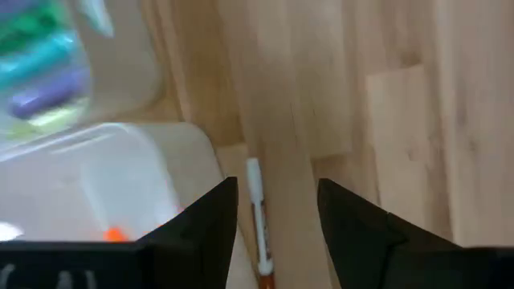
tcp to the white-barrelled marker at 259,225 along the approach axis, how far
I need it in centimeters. About 7.3 cm.
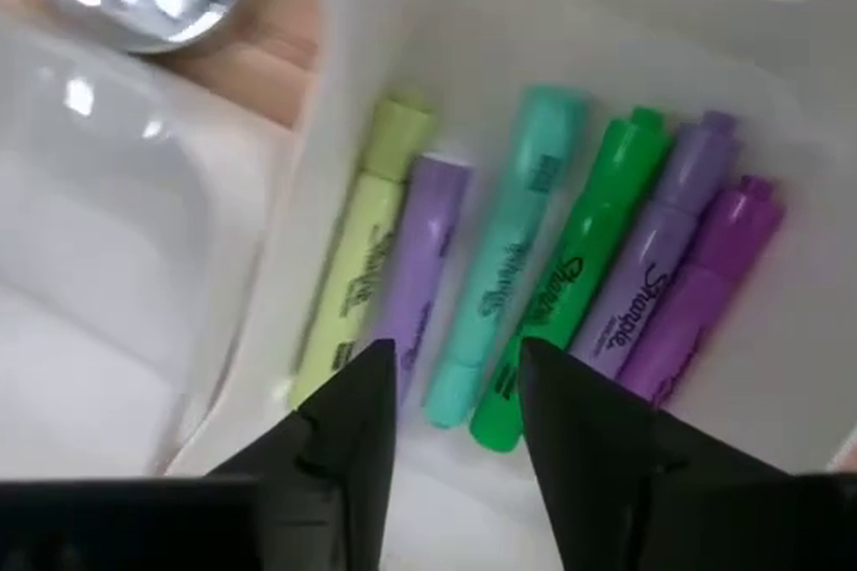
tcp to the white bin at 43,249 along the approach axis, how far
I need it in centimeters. About 13.1 cm.
